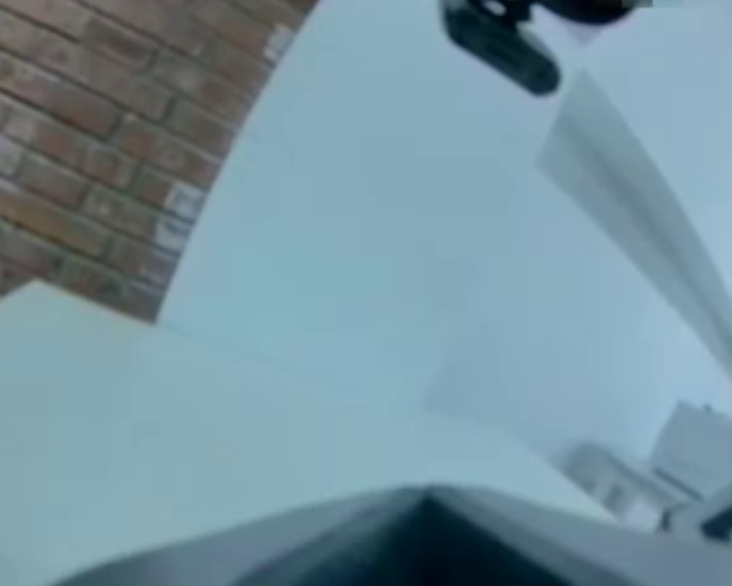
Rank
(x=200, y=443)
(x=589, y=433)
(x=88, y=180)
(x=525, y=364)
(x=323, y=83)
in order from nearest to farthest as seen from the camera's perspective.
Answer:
(x=200, y=443) → (x=323, y=83) → (x=88, y=180) → (x=525, y=364) → (x=589, y=433)

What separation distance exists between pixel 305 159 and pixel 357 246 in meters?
0.127

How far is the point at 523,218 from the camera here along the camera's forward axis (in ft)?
2.670

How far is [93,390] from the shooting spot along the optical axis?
0.271m

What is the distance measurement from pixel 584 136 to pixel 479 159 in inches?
19.29

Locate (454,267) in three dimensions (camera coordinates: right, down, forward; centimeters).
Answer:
(13.0, -3.8, 56.2)

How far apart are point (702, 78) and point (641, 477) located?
116.9 cm

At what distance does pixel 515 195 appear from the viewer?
1.872 ft

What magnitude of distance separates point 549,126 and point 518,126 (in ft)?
0.223

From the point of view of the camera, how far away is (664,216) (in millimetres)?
918

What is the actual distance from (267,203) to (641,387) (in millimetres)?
1455

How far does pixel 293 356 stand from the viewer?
50.8 cm

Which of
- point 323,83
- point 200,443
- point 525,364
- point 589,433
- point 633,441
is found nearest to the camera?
point 200,443

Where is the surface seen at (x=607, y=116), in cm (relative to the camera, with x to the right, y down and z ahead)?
(50.5, -38.3, 68.6)

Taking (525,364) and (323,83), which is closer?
(323,83)

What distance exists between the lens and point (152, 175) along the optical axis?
56.2 cm

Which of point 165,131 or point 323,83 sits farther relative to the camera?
point 165,131

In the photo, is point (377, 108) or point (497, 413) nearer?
point (377, 108)

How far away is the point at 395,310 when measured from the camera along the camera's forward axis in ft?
1.785

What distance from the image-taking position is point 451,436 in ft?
1.780

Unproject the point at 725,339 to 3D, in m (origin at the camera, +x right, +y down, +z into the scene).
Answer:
(1.850, 0.244, 1.501)

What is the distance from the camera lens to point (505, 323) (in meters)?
0.868

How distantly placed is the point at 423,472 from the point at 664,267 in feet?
3.994
